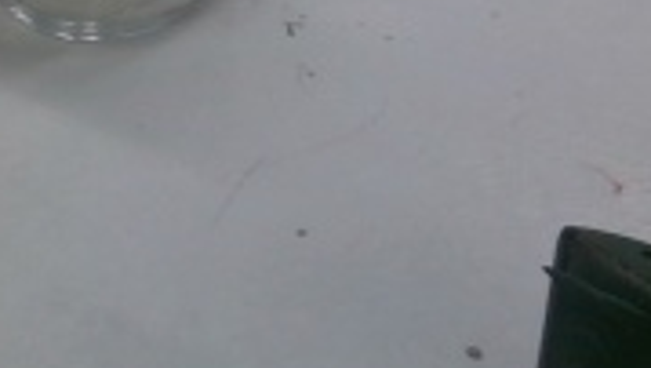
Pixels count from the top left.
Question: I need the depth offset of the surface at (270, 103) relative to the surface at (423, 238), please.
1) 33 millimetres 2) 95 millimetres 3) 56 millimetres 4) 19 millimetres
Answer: 1) 33 millimetres

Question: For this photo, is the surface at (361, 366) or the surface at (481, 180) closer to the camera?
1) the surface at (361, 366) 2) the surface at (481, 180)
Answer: 1) the surface at (361, 366)

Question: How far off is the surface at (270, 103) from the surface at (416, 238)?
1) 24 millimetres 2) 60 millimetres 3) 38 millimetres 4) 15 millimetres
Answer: 2) 60 millimetres

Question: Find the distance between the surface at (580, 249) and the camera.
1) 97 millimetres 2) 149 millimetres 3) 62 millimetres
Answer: 1) 97 millimetres

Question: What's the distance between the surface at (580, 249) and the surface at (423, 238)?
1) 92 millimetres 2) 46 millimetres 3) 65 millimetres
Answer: 1) 92 millimetres

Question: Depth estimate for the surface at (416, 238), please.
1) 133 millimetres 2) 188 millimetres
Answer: 2) 188 millimetres

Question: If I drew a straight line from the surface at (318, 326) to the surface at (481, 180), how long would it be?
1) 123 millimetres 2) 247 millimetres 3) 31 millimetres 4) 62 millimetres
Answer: 4) 62 millimetres

